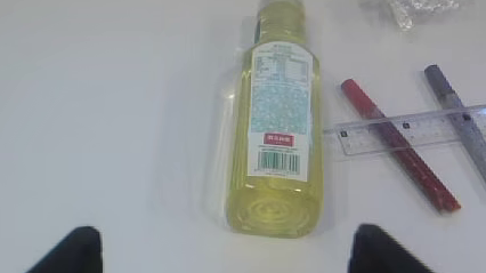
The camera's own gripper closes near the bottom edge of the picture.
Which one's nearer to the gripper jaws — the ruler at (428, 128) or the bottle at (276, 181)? bottle
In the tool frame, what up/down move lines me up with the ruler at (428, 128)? 3.6 inches down
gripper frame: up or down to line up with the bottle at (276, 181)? down
